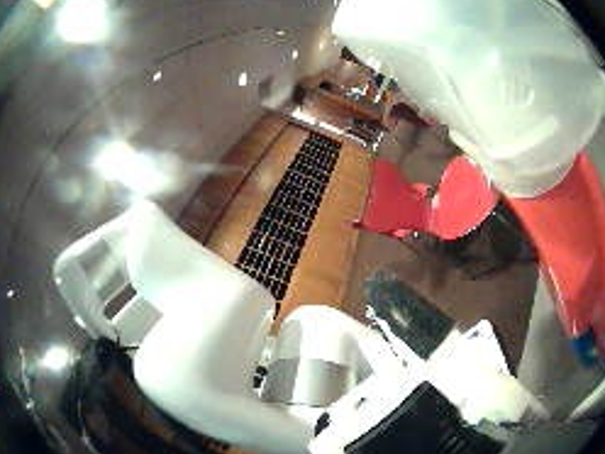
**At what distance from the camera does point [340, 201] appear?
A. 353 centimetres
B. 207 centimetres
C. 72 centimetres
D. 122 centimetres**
A

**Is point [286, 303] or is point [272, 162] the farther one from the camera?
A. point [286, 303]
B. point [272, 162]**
B

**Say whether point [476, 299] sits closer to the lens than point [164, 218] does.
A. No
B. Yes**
A

